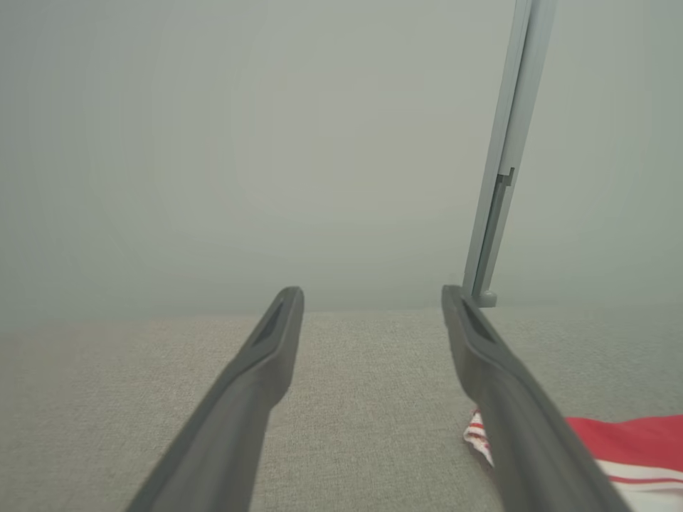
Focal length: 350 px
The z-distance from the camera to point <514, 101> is 63 centimetres.
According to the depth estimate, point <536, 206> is 68 centimetres from the camera.
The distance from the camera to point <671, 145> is 66 centimetres.
